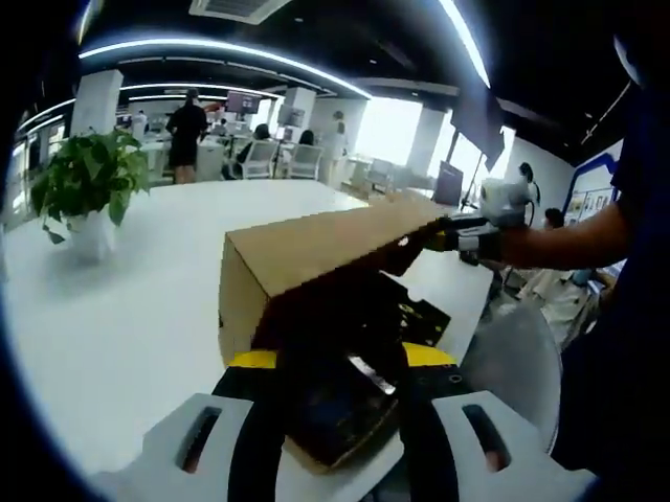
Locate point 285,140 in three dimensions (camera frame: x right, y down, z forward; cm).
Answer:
(-102.1, -190.6, 346.9)

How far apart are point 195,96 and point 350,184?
12.723 ft

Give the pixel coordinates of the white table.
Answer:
(115, 314)

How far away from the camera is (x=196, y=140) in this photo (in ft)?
6.733

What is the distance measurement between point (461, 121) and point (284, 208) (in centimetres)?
83.8

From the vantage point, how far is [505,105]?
8.381 feet

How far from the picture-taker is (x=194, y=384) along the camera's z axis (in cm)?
19.6

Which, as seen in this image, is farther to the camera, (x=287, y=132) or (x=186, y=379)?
(x=287, y=132)

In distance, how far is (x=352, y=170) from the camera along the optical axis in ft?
16.120

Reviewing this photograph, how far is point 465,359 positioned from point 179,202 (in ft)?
3.253

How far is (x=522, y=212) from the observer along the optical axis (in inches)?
9.62

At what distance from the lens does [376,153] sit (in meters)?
5.074

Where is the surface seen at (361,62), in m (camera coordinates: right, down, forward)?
(0.355, -3.615, 3.134)

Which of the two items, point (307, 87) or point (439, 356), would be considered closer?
point (439, 356)

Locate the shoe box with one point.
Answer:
[314, 281]

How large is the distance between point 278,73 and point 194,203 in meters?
5.671

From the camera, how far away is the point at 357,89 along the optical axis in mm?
4424

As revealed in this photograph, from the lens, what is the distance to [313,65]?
3444 millimetres

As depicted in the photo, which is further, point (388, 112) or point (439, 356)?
point (388, 112)
